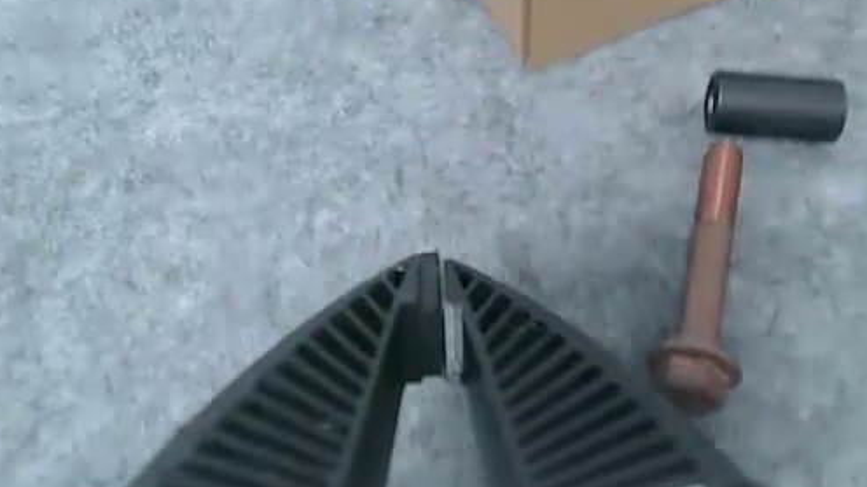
how wide the black sleeve at (775, 105) is?
A) 2.9 cm
B) 1.8 cm
B
Let me check the distance from the black sleeve at (775, 105) to the loose copper bolt at (705, 273).
A) 5.3 cm
B) 8.5 cm
C) 13.5 cm
A
Please tell me the depth of the black sleeve at (775, 105) as seen from the camera.
A) 21.2 cm
B) 10.2 cm
A
